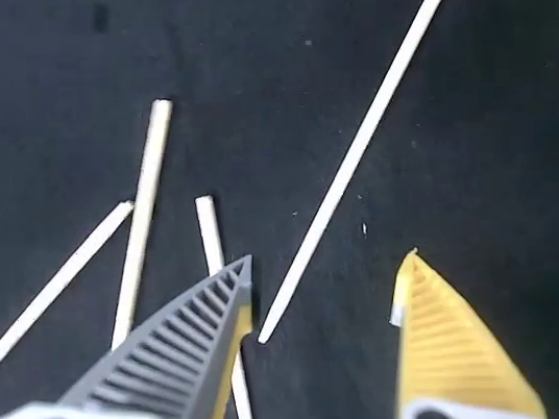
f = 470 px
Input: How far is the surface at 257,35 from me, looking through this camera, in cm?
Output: 18.9 centimetres
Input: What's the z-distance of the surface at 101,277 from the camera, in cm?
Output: 22.5 centimetres
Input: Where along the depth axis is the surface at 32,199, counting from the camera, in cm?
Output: 22.0 centimetres
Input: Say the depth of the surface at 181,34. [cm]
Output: 19.4 centimetres
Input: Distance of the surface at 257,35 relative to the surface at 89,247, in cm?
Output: 12.2 centimetres
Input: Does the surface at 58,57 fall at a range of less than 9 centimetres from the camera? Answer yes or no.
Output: No
